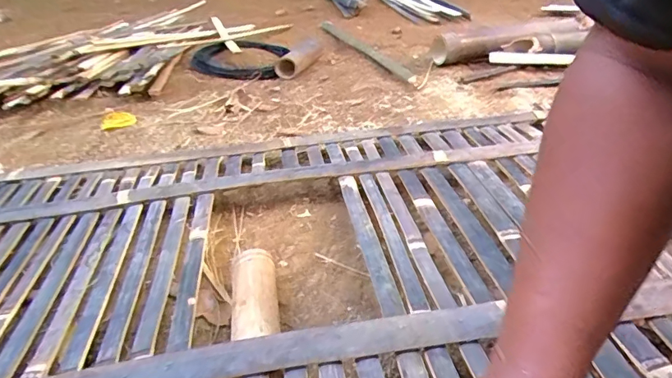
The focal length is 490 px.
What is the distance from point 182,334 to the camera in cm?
54.4

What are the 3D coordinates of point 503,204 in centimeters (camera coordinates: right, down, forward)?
(25.4, 2.3, 74.2)

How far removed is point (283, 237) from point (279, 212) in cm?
7.9

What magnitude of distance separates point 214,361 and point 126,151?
72.9cm

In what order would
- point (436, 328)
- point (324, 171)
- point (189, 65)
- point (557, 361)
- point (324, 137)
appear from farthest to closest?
point (189, 65) > point (324, 137) > point (324, 171) > point (436, 328) > point (557, 361)

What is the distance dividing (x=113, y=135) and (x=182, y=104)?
0.20m

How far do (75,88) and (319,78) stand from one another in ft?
2.20

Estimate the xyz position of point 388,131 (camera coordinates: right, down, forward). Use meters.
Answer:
(0.113, -0.121, 1.040)

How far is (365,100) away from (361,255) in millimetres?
597

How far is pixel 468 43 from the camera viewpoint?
1.42m

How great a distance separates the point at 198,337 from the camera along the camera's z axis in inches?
24.47

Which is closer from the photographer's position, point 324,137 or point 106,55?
point 324,137

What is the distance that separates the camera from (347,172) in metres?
0.85

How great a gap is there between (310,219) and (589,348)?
56.7 cm

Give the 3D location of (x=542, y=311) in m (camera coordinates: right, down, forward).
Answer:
(0.123, 0.073, 0.292)

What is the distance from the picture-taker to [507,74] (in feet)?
4.48

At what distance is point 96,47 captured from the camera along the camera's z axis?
1.44m

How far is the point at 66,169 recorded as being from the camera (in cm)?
96.7

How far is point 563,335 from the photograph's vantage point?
28.4 centimetres

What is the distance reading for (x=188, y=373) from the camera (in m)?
0.48

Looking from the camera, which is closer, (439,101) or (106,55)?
(439,101)

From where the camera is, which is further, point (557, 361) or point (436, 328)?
point (436, 328)

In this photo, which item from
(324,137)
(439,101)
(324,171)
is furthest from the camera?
(439,101)
